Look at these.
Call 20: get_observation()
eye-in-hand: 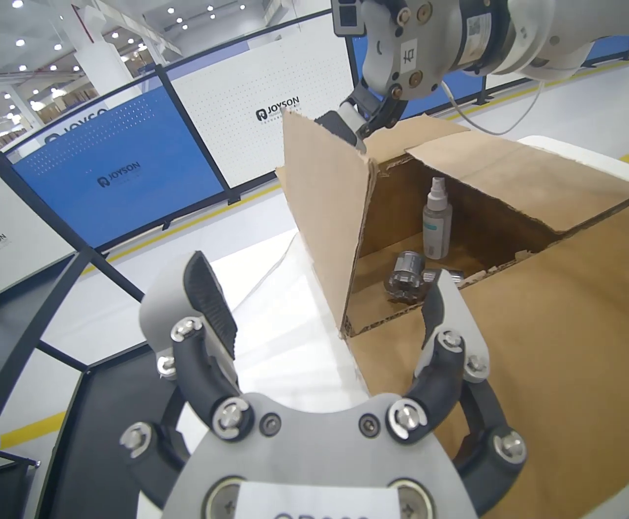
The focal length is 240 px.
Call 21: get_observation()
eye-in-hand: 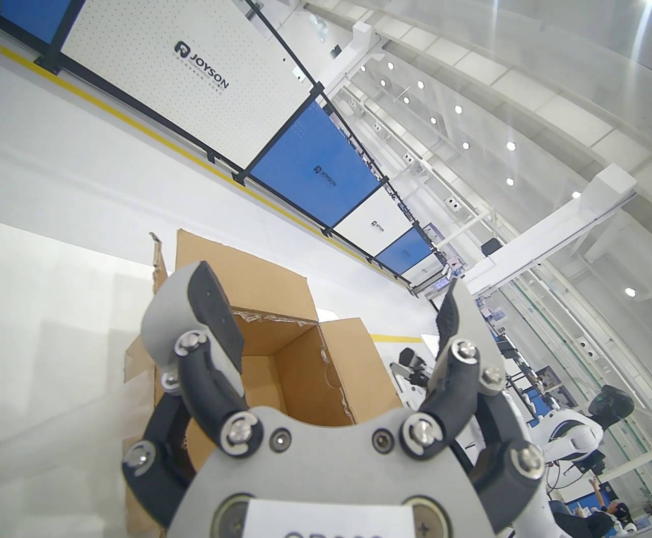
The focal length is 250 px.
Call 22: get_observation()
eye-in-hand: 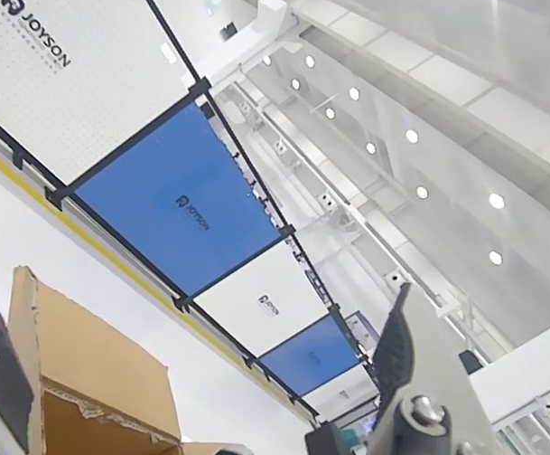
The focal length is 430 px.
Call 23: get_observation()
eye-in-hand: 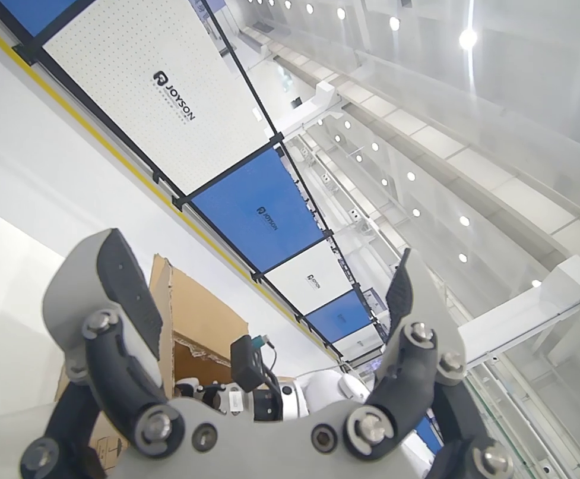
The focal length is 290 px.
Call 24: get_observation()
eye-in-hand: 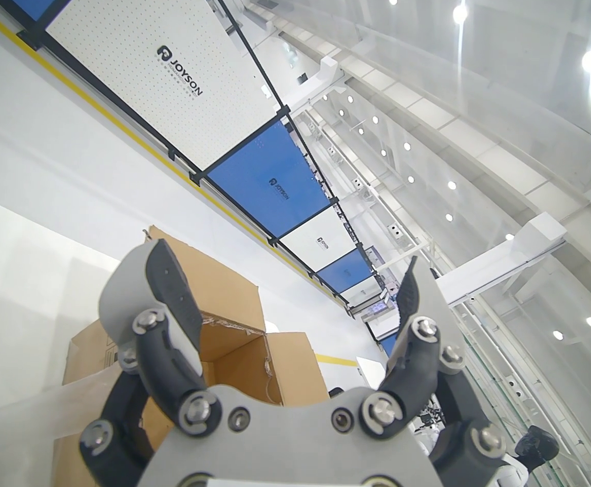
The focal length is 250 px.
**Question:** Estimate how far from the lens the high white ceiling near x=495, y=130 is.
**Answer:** ~6.72 metres

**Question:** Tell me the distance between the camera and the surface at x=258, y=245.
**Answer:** ~3.22 metres

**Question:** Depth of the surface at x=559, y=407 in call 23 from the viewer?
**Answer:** ~7.23 metres

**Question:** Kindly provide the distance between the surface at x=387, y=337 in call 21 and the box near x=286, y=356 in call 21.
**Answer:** ~2.87 metres

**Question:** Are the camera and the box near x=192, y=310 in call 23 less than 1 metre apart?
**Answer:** yes

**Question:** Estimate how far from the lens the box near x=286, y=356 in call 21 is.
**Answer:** ~0.56 metres

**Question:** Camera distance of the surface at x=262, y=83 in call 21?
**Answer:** ~1.90 metres

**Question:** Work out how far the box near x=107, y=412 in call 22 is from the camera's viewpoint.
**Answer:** ~0.45 metres

